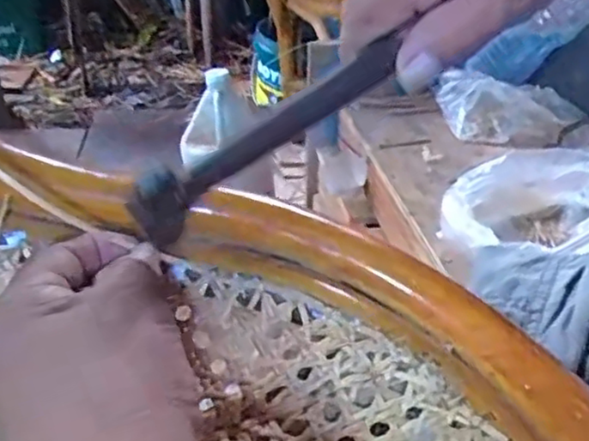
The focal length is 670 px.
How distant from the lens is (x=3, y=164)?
0.27m

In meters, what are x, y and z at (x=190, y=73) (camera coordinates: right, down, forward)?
(-0.390, -0.550, 2.456)

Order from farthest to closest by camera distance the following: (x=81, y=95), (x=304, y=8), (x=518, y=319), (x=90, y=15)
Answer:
(x=90, y=15)
(x=81, y=95)
(x=304, y=8)
(x=518, y=319)

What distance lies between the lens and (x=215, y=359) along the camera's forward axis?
10.64 inches

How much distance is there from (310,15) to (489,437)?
1022 millimetres

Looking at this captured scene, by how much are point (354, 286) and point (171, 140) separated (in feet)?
4.71

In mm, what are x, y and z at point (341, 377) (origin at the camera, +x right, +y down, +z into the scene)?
(17, 58, 254)

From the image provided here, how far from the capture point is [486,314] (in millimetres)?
256

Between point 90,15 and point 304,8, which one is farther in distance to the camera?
point 90,15

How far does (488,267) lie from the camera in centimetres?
41.1

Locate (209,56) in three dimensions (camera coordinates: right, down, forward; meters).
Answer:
(-0.327, -0.635, 2.538)

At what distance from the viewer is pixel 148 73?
2497 mm

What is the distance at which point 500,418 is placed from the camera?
23.1 centimetres

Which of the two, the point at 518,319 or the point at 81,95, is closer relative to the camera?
the point at 518,319

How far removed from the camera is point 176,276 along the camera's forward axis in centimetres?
28.6

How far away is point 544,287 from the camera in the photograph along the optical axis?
1.266 ft

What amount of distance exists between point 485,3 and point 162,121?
5.143ft

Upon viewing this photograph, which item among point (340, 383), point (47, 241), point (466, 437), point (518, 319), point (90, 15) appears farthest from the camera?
point (90, 15)

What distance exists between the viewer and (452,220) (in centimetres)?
56.5

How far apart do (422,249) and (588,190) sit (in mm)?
167

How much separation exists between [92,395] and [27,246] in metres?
0.11

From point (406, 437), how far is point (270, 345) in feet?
0.21

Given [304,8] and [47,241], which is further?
[304,8]
